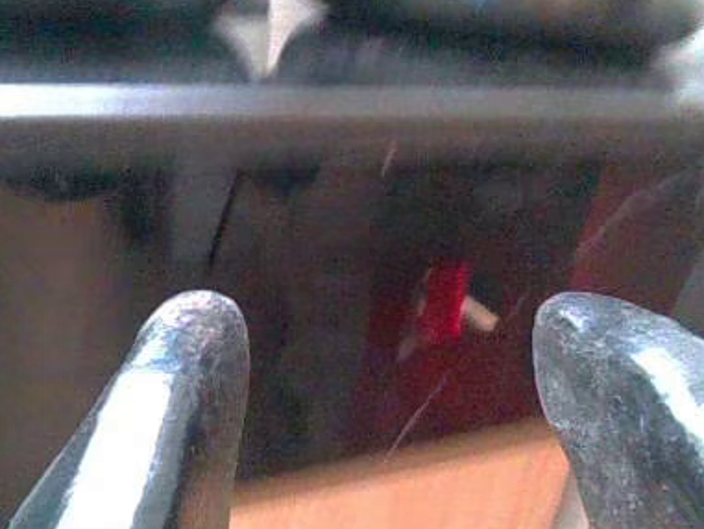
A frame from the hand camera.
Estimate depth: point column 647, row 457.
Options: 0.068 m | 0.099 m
0.068 m

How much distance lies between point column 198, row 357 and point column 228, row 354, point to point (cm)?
0.8 cm

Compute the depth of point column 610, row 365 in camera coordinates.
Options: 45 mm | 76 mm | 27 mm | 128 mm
76 mm

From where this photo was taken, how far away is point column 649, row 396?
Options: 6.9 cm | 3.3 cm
6.9 cm

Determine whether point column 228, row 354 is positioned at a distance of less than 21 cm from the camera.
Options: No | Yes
Yes

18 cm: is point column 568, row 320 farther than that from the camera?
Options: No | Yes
No

